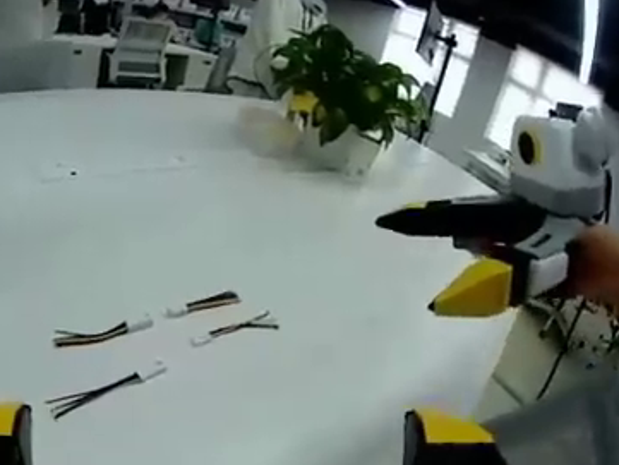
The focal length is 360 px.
1. Which lies at the greater depth: the spot at x=112, y=138 or the white table @ x=24, y=211? Return JSON.
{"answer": "spot at x=112, y=138"}
2. Estimate depth: the spot at x=314, y=0. In centimeters, please. Round it. Return JSON.
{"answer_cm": 160}
3. The potted plant @ x=338, y=93 — depth? In centimeters, please. Round it. Return JSON.
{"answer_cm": 74}
4. Give the depth of the spot at x=126, y=230 relative to the camera. In centimeters, please. Round it. Return JSON.
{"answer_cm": 40}
